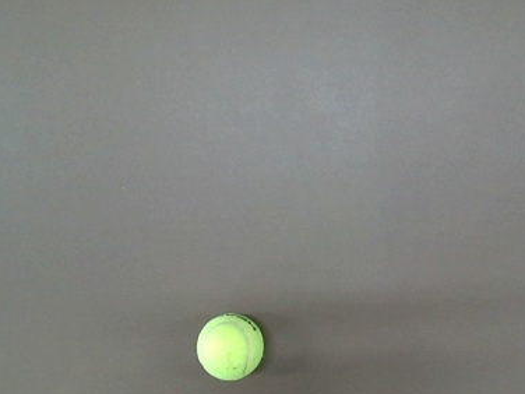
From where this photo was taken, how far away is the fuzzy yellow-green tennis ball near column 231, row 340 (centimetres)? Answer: 51.6 centimetres
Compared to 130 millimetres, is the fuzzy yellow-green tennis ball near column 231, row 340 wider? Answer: No
